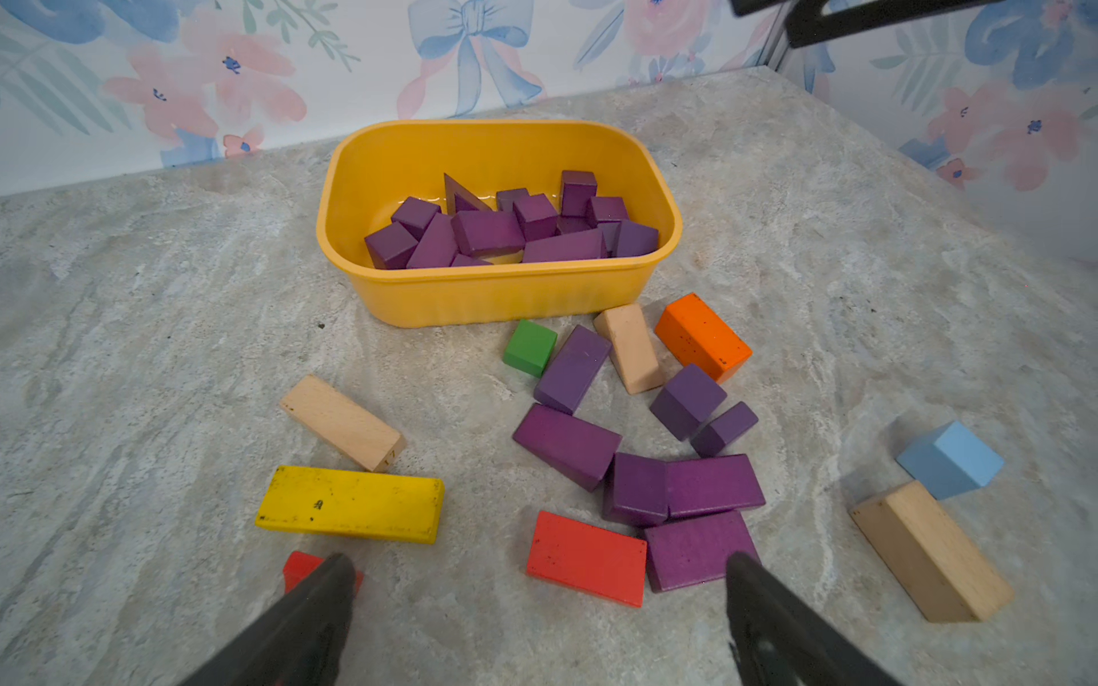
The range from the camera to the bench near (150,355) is 26 centimetres.
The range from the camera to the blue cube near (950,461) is 23 centimetres.
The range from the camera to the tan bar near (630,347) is 27 centimetres.
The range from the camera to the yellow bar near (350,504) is 20 centimetres.
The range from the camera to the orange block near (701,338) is 26 centimetres.
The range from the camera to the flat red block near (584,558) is 20 centimetres.
